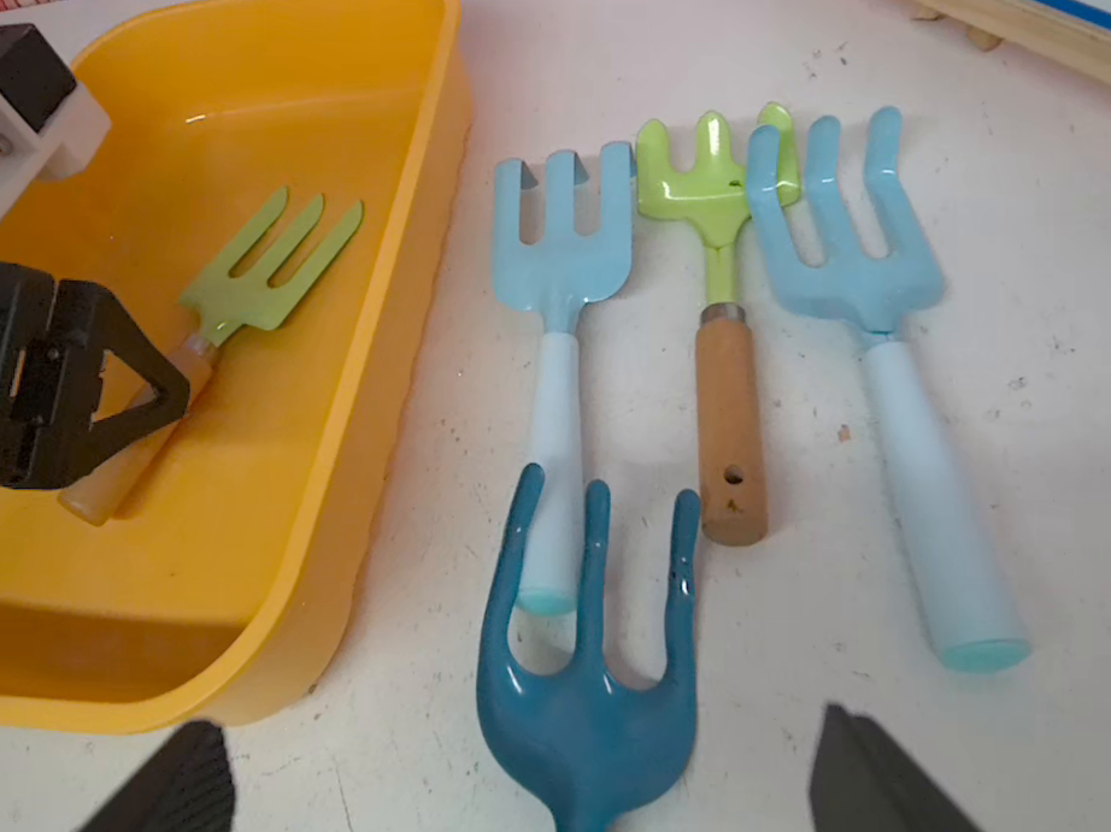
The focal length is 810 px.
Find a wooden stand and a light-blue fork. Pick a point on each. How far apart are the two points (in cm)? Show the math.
Wooden stand: pixel (986, 9), depth ≈ 35.1 cm
Light-blue fork: pixel (865, 289), depth ≈ 32.1 cm
Gap across the image ≈ 13.1 cm
Depth gap = 35.1 - 32.1 = 3.0 cm
Distance = √(gap across the image² + depth gap²) = √(13.1² + 3.0²) = 13.4 cm
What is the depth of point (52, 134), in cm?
30.9
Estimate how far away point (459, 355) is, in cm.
36.9
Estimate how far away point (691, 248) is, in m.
0.37
